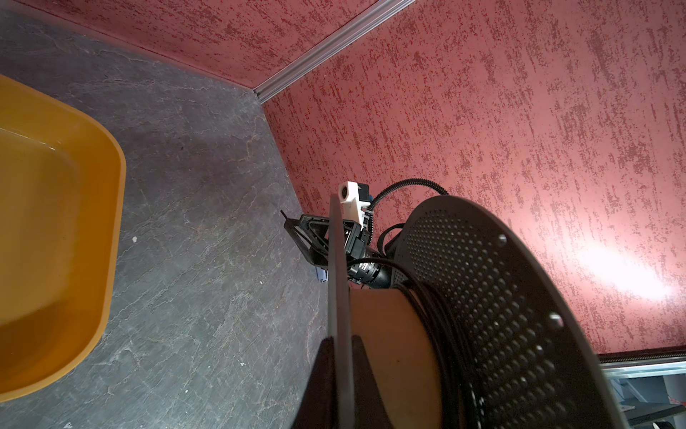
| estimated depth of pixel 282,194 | 669 mm |
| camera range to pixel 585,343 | 64 mm |
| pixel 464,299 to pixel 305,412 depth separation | 52 mm |
